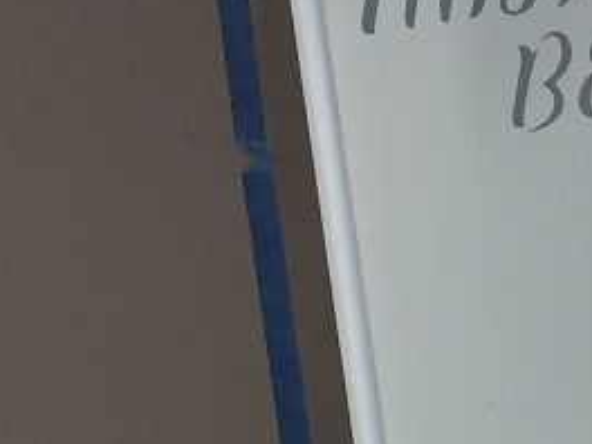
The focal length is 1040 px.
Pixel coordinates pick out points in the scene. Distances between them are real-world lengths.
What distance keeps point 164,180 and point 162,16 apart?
0.052 metres

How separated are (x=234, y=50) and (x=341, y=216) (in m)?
0.063

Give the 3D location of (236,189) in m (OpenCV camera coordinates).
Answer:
(-0.019, -0.010, 0.332)

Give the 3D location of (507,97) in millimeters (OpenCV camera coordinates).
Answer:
(67, -39, 335)

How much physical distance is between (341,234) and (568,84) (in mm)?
86

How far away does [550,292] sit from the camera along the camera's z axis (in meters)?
0.339

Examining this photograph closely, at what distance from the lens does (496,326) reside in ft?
1.109

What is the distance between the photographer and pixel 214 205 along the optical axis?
332mm

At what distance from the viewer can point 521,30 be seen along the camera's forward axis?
13.18 inches

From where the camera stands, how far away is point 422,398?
13.27 inches

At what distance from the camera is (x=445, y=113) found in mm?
334

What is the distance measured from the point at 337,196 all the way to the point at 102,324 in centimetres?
8.5

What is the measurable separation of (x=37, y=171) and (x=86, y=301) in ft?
0.146

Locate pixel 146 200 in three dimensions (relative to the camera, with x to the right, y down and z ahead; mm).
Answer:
(-48, -7, 330)

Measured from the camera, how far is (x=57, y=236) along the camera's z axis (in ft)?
1.076

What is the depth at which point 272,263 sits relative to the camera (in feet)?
1.096

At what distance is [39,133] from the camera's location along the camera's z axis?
326 millimetres

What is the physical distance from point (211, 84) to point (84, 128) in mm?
43
